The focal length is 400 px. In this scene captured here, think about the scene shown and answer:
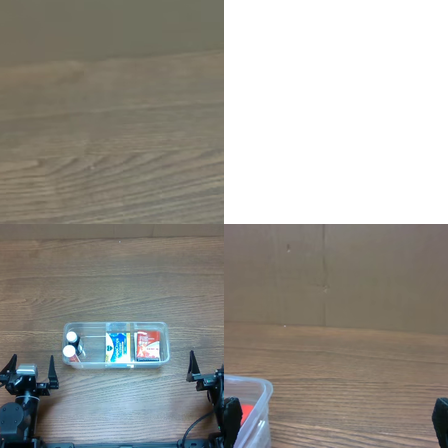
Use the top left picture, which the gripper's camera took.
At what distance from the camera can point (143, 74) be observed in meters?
0.547

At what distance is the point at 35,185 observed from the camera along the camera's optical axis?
36.3cm

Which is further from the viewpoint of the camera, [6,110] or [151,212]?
[6,110]

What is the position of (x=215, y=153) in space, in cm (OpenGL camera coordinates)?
(10.1, -4.1, -38.2)

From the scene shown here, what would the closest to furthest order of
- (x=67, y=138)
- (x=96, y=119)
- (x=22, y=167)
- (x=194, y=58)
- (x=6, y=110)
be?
1. (x=22, y=167)
2. (x=67, y=138)
3. (x=96, y=119)
4. (x=6, y=110)
5. (x=194, y=58)

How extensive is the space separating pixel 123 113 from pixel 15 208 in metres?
0.176

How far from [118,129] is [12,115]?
0.135 m

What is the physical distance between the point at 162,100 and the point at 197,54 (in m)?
0.151

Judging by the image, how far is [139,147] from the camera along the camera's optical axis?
1.319 feet

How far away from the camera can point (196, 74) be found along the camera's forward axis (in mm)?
534

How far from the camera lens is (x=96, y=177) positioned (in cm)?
36.7

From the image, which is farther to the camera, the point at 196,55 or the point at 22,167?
the point at 196,55

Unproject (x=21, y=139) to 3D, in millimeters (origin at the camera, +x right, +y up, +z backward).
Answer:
(-98, -30, -433)

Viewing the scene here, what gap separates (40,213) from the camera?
13.05 inches

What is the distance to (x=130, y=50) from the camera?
0.605 m

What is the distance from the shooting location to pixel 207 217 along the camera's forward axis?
31.3 cm

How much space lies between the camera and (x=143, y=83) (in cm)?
52.5

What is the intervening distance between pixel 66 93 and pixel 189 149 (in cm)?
19.4

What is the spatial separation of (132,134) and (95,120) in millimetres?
52

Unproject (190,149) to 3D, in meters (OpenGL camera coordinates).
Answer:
(0.079, -0.037, -0.393)

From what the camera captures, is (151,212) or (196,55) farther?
(196,55)

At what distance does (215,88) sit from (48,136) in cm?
22.0

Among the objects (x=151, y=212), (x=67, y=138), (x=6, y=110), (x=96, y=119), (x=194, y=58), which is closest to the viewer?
(x=151, y=212)
